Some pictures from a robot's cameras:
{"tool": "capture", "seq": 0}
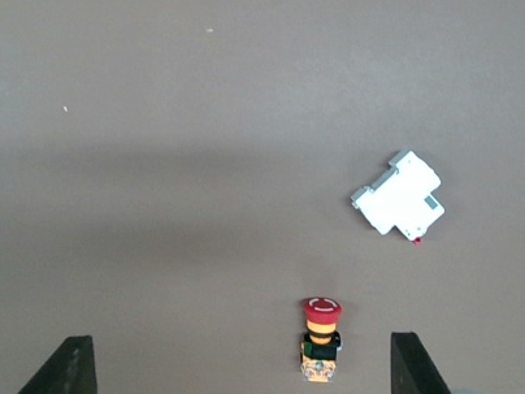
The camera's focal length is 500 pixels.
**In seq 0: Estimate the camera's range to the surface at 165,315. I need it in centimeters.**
around 53.8 centimeters

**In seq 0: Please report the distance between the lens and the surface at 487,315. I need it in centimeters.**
around 52.8 centimeters

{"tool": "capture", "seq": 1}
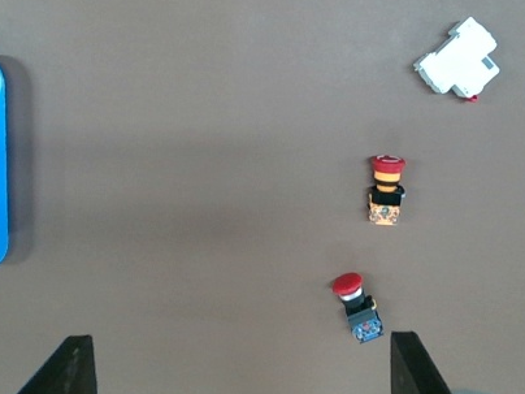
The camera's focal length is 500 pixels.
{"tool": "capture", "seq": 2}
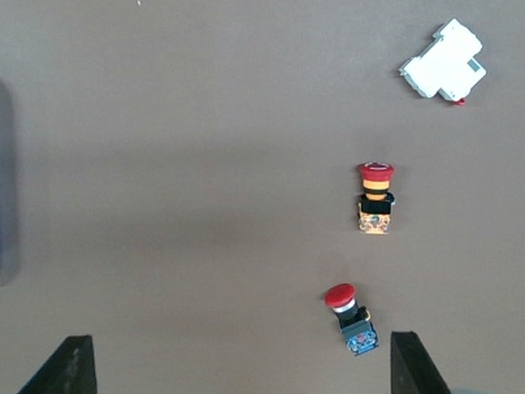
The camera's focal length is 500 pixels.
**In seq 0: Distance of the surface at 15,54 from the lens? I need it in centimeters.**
around 50.2 centimeters

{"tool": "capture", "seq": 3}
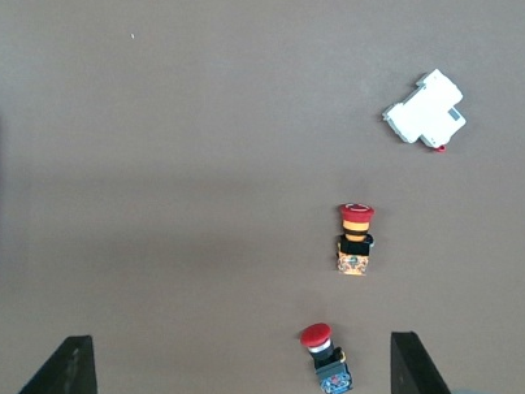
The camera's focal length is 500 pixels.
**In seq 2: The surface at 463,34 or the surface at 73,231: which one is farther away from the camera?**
the surface at 73,231

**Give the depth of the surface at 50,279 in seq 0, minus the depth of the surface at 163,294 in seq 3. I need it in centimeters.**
-9.0 centimeters

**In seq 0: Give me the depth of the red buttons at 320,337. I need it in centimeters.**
around 50.8 centimeters

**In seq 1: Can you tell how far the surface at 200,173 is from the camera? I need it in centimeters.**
around 61.6 centimeters

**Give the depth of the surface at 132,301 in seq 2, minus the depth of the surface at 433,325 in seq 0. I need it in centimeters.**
11.4 centimeters

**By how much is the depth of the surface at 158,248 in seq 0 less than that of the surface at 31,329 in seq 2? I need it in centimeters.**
13.9 centimeters

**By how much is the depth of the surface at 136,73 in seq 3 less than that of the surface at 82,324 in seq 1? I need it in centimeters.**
9.4 centimeters

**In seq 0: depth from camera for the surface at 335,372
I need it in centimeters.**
around 54.2 centimeters

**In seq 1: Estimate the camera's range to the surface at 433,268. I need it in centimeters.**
around 61.9 centimeters

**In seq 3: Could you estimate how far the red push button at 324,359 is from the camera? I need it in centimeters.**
around 60.5 centimeters

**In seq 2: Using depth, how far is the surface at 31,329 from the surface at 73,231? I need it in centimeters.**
around 14.7 centimeters

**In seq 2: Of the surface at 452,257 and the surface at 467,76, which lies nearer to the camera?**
the surface at 467,76

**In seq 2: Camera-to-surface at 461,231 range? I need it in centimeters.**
around 58.9 centimeters

